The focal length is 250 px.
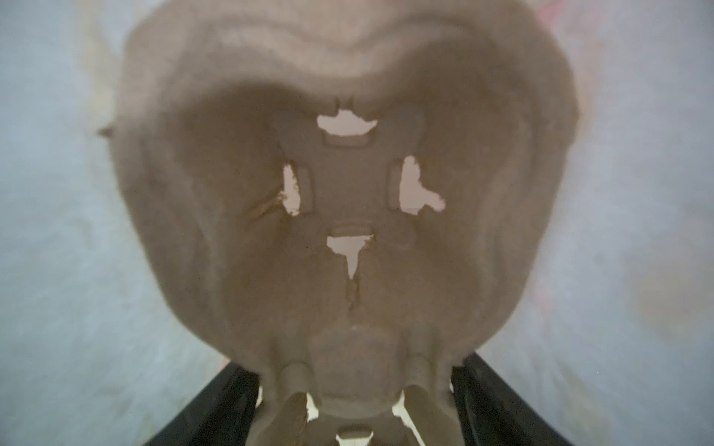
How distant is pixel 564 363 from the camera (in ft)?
0.58

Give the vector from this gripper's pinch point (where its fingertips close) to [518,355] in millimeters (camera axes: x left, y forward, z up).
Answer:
(-118, 82, -42)

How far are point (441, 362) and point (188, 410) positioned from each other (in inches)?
2.79

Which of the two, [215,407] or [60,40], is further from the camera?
[60,40]

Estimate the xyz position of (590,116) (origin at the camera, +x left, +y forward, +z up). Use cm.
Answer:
(-13.0, 13.7, 5.1)

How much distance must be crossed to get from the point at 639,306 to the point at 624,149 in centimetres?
9.9

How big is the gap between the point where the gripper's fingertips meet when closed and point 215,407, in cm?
4.5

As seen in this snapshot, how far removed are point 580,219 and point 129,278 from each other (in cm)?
28.4

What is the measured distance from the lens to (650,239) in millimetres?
152

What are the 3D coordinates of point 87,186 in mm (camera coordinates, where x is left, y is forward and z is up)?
(158, 149, 16)

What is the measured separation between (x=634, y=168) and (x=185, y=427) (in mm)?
229

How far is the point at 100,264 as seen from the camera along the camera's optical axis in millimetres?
160

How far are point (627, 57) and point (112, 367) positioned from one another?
363mm

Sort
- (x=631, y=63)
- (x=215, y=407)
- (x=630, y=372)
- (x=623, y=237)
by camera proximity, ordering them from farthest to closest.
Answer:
1. (x=630, y=372)
2. (x=623, y=237)
3. (x=631, y=63)
4. (x=215, y=407)

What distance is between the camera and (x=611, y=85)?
133 mm

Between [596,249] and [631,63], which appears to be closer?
[631,63]

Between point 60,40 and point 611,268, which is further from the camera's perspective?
point 611,268

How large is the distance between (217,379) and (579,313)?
0.696ft

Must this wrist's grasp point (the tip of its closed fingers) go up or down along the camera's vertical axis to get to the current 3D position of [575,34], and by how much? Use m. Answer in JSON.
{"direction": "up", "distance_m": 0.137}

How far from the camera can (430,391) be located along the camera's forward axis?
8.0cm

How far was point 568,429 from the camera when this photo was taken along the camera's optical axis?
0.19 m

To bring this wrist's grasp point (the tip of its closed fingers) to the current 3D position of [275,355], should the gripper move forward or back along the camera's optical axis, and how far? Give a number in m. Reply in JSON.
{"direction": "back", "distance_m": 0.017}

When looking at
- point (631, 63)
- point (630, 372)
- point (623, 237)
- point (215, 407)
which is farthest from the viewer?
point (630, 372)

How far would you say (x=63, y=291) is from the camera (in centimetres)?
16.3

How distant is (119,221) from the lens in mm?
152

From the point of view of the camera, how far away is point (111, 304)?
16.6 centimetres

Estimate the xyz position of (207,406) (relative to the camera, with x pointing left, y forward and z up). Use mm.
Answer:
(38, 66, -47)
